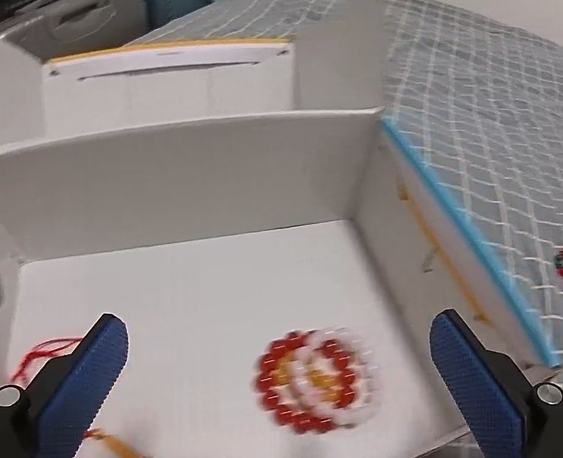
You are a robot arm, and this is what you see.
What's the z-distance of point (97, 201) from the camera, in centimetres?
approximately 27.1cm
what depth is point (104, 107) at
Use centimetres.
approximately 42.4cm
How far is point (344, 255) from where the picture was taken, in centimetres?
approximately 33.6cm
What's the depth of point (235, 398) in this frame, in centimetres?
approximately 24.1cm
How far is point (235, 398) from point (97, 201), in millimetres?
approximately 180mm
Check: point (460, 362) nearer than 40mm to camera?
no
